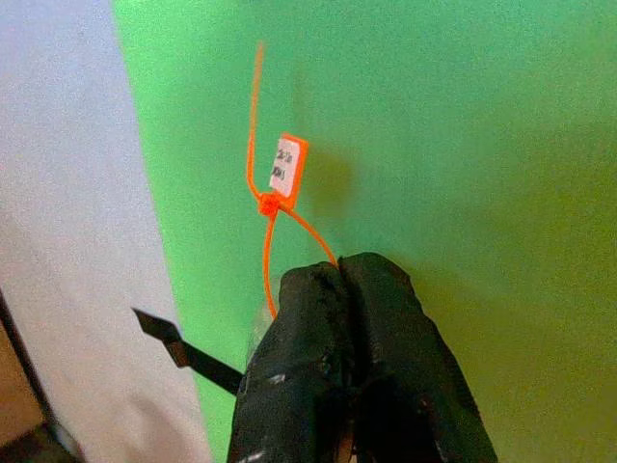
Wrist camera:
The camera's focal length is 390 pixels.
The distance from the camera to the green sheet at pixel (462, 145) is 81 millimeters.
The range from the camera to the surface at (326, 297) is 79 millimeters.
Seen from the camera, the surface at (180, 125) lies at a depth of 141 millimeters.
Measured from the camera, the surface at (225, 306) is 165 millimeters away.
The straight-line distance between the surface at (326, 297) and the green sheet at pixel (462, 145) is 42 millimeters.
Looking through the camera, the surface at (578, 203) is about 74 millimeters away.
